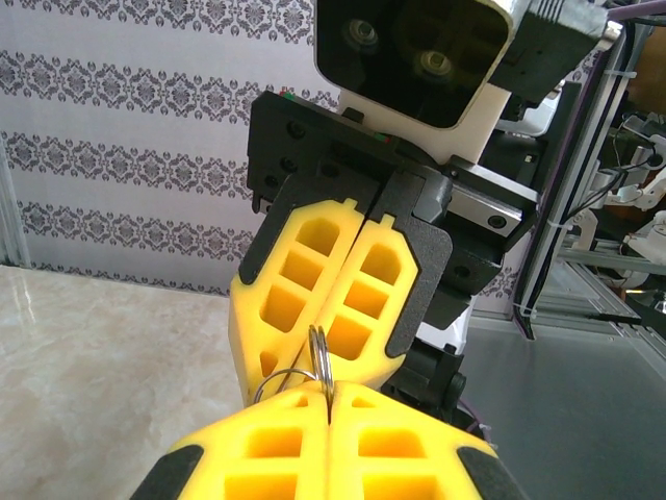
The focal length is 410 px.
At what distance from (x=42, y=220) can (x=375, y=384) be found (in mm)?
910

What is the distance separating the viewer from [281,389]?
10.4 centimetres

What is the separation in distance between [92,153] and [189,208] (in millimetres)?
198

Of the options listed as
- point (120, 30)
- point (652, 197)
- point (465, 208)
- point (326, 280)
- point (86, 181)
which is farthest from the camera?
point (652, 197)

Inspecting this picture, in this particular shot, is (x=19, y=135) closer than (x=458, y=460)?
No

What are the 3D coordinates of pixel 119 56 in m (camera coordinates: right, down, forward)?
(-0.338, -0.321, 0.663)

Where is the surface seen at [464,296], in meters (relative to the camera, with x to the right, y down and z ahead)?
(0.056, 0.017, 0.165)

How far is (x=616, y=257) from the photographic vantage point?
111.3cm

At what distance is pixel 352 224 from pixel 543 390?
650 mm

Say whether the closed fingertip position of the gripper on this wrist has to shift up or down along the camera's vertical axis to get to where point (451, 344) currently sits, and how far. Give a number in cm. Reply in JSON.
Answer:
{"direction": "down", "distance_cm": 6.6}

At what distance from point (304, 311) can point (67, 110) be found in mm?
791

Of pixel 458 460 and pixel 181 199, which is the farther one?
pixel 181 199

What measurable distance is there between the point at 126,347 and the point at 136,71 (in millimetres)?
446

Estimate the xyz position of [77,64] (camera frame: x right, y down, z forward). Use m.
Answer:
(-0.412, -0.314, 0.672)

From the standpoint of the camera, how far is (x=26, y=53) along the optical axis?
0.67 metres

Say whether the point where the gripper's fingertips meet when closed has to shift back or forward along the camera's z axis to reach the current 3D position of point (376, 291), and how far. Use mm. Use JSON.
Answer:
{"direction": "forward", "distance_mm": 22}

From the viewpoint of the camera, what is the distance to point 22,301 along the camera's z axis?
2.240 feet

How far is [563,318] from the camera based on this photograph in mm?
834

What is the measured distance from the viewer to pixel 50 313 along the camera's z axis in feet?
2.18

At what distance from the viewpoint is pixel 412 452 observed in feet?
0.23

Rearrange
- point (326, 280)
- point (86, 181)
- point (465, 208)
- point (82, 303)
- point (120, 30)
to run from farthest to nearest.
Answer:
point (86, 181)
point (82, 303)
point (120, 30)
point (465, 208)
point (326, 280)

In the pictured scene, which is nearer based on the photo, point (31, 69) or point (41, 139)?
point (31, 69)

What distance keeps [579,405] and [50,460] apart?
705mm

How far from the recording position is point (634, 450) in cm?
54.9

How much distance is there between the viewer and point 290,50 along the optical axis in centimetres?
63.8

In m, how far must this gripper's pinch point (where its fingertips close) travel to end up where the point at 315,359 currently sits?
0.01

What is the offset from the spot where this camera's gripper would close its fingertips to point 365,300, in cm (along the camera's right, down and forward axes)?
(1.1, -2.1, 2.4)
